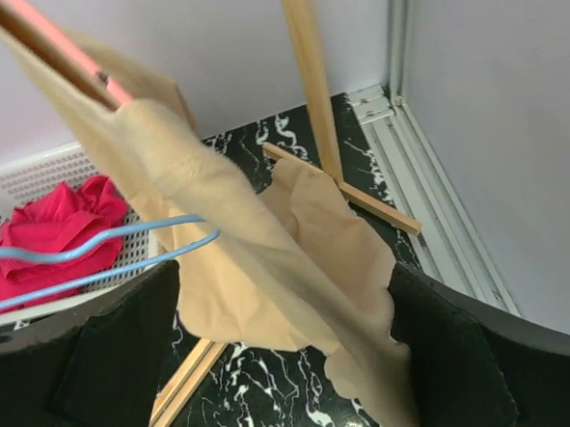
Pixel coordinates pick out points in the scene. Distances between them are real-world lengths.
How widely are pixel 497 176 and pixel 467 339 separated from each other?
0.409 metres

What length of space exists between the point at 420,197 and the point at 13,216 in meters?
0.620

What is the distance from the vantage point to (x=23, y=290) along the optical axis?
505 mm

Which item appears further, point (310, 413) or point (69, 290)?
point (69, 290)

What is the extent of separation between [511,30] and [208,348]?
46.6 cm

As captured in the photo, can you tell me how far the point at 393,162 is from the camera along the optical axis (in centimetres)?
58.4

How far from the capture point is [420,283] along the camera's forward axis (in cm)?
11.5

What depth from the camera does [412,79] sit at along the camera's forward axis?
59.6cm

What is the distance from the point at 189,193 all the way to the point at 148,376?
59 millimetres

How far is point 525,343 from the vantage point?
6.9cm

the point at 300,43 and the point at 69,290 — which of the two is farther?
the point at 69,290

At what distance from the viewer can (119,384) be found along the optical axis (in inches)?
3.75

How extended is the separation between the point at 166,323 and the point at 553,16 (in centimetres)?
33.5

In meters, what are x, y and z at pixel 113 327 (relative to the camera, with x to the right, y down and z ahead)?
(-0.043, 0.028, 0.093)

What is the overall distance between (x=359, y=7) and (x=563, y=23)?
311 millimetres

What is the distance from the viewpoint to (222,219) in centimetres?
11.2

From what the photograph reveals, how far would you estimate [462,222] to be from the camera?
529mm

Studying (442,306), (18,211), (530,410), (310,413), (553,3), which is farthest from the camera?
(18,211)

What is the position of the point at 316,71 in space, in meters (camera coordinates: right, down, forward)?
(0.029, -0.127, 0.340)

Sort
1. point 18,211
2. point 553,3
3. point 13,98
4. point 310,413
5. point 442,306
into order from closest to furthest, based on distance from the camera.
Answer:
point 442,306 < point 553,3 < point 310,413 < point 13,98 < point 18,211

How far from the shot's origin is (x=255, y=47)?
541mm

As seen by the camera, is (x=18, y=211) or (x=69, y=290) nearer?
(x=69, y=290)

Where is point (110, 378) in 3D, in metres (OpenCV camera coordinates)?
(-0.043, 0.040, 0.091)
